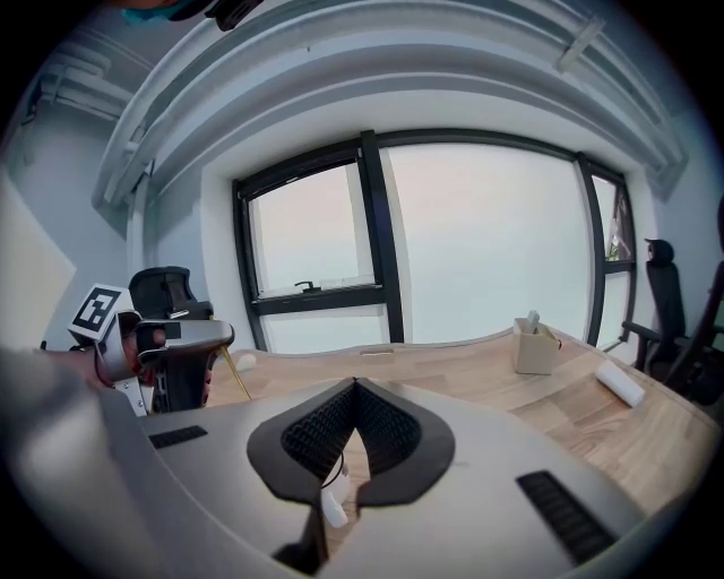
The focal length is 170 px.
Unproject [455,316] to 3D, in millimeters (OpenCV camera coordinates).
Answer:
(527, 133, 892)

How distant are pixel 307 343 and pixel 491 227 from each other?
4.227 feet

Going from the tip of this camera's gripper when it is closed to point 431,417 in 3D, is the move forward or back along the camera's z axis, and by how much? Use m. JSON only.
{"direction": "back", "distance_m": 0.045}

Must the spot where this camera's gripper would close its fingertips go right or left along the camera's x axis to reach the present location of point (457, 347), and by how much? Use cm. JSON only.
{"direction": "right", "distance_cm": 32.0}

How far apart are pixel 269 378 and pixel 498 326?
46.24 inches

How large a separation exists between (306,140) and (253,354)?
110.6 cm

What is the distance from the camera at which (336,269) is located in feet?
3.112

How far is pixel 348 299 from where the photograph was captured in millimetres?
906

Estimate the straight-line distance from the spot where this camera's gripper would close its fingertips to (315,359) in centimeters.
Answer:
52.9

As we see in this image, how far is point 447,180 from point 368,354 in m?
0.974

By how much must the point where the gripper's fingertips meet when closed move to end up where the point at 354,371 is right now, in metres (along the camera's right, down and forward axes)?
(-0.014, 0.178, 0.366)

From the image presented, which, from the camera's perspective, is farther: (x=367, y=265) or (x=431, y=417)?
(x=367, y=265)

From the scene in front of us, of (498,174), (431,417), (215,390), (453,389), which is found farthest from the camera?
(498,174)

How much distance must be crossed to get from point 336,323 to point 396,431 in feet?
3.047

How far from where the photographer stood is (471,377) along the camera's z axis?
35.2 centimetres

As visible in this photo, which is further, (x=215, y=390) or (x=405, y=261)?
(x=405, y=261)

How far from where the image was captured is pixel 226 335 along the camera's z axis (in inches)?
6.44

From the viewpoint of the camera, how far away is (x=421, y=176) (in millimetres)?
809

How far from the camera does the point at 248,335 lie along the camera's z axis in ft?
3.100

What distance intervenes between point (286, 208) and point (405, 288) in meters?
0.848

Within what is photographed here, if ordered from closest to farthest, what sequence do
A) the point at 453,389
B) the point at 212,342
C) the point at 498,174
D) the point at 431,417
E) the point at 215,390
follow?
the point at 431,417, the point at 212,342, the point at 453,389, the point at 215,390, the point at 498,174

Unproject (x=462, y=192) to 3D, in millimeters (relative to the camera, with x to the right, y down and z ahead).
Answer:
(553, -552, 788)

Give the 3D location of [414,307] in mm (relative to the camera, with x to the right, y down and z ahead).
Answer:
(290, 80, 918)

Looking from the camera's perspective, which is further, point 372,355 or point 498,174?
point 498,174

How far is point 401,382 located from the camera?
39.3 cm

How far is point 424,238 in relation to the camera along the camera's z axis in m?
0.858

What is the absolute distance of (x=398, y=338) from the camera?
0.849m
